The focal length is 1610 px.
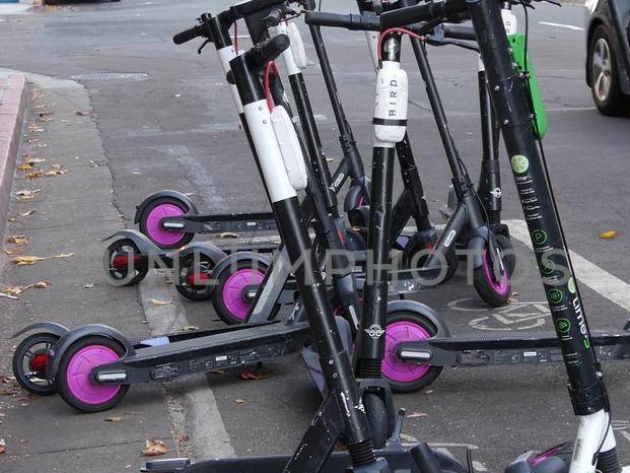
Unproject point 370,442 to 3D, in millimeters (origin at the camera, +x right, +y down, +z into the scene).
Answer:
(139, 513, 4007)

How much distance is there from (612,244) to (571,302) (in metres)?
4.65

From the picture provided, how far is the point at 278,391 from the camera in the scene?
5974 millimetres

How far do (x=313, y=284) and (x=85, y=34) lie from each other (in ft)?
76.1

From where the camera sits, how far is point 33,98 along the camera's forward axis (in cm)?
1667

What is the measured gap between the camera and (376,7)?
21.7 ft

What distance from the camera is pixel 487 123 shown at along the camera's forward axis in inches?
274

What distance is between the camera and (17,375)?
231 inches

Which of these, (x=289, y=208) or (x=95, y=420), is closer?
(x=289, y=208)

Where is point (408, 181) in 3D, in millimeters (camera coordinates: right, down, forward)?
(410, -242, 7055)

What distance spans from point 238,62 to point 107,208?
5.96 meters

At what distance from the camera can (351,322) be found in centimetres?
528

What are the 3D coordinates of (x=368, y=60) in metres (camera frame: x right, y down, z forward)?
(0.67, -2.18, 19.95)

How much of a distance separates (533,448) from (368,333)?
2.57ft

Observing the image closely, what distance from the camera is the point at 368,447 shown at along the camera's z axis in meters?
3.98

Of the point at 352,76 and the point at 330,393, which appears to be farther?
the point at 352,76

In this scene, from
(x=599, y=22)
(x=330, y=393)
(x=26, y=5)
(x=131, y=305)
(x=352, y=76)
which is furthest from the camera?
(x=26, y=5)

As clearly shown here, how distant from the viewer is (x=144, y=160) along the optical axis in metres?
11.9

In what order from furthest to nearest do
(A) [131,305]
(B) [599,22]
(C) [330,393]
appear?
1. (B) [599,22]
2. (A) [131,305]
3. (C) [330,393]

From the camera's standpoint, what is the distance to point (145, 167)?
11.5 meters

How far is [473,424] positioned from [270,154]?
71.0 inches

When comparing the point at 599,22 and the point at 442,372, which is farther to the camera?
the point at 599,22

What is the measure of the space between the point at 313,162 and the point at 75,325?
4.69 ft
